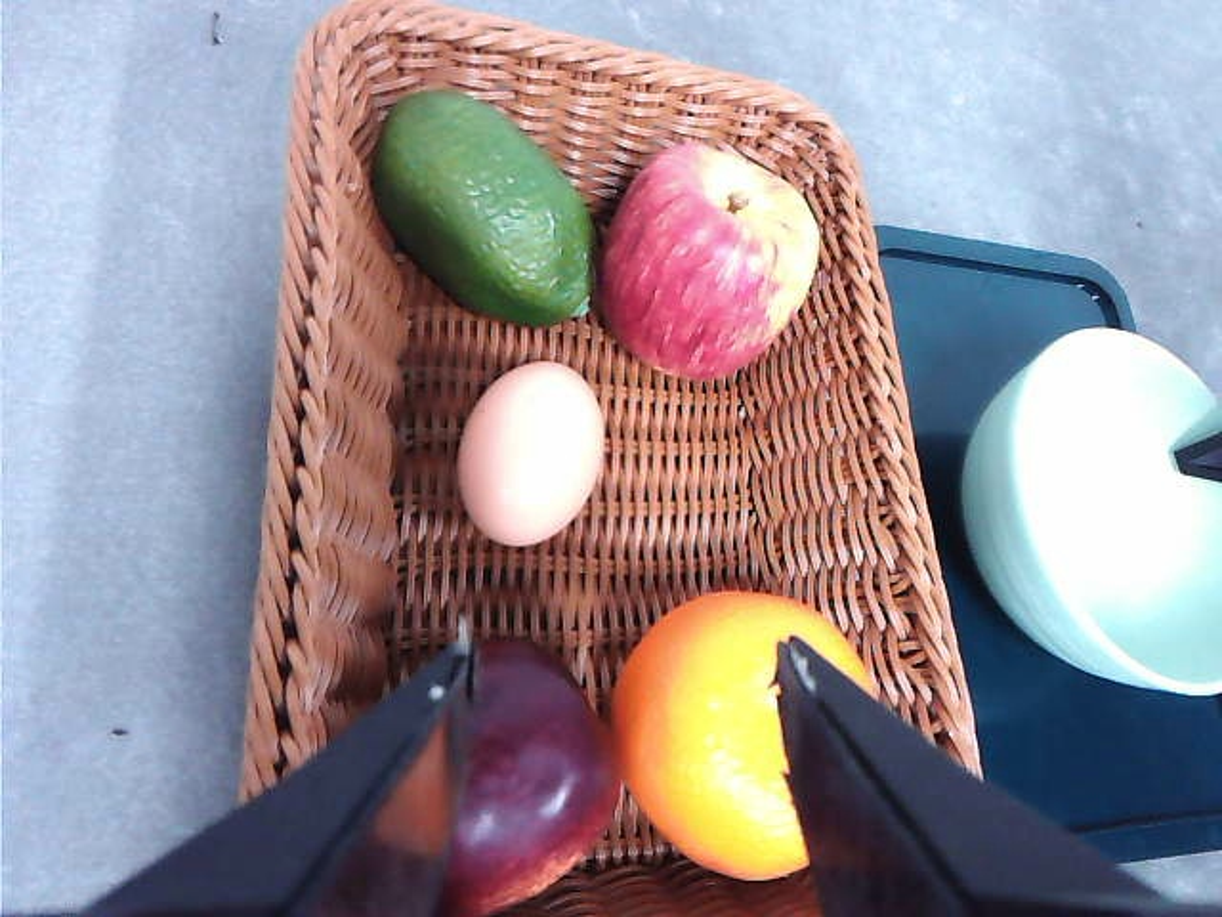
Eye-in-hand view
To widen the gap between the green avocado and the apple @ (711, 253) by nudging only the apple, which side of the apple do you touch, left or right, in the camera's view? left
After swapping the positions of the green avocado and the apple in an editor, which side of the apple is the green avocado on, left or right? right
